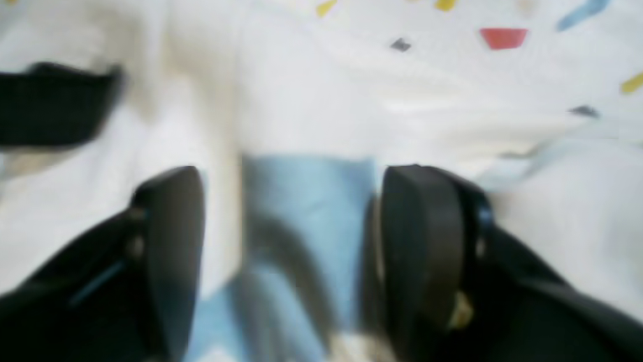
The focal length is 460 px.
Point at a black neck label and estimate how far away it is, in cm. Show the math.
Position in the image: (18, 105)
Endpoints: (20, 72), (20, 147)
Apparent size = 147 - 72 = 75 px
True size: about 2.6 cm
Distance from the camera = focal length * true size / apparent size = 460 * 2.6 / 75 = 15.9 cm
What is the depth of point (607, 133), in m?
0.124
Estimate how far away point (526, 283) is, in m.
0.073
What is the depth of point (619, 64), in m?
0.126
